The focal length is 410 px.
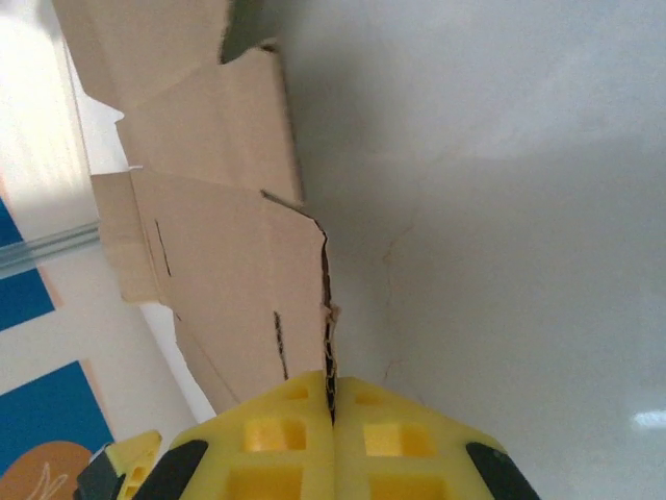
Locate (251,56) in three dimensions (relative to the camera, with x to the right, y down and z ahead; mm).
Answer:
(-31, -75, 157)

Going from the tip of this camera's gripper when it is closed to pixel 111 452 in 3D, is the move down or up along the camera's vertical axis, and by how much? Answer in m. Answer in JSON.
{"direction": "down", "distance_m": 0.127}

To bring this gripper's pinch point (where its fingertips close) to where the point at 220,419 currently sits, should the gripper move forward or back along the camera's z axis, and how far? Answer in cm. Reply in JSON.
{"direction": "back", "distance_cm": 2.3}

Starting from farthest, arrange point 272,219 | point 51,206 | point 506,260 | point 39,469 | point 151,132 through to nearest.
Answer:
point 51,206, point 39,469, point 151,132, point 272,219, point 506,260

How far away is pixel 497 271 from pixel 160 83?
23.1cm

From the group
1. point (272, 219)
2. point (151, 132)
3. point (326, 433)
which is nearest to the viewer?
point (326, 433)

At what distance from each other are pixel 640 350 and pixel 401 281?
0.248 ft

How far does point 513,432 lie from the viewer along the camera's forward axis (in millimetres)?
137

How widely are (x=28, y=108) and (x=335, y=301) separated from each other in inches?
22.79

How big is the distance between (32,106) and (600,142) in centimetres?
67.4

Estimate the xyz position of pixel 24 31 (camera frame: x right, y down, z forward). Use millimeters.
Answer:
(-350, -249, 463)

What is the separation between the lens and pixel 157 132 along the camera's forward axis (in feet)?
0.95

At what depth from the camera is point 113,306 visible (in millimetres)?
815

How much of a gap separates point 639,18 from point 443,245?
7.3cm

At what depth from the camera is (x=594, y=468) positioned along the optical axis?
0.12 meters

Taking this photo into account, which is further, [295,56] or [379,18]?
[295,56]

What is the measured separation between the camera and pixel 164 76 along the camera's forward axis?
24.1 cm

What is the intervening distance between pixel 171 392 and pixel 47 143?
18.91 inches

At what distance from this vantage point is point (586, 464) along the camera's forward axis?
0.12 m

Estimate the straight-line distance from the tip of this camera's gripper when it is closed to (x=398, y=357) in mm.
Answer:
85

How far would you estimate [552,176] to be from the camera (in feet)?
0.32

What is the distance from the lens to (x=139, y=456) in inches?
12.56

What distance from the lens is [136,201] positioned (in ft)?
1.37

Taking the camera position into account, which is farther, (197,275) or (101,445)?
(101,445)

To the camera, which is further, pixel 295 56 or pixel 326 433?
pixel 295 56

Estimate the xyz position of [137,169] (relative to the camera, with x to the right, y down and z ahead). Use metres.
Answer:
(-0.175, -0.073, 0.370)

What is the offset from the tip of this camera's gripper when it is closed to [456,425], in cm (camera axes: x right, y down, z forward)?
(2.0, -0.4, -2.5)
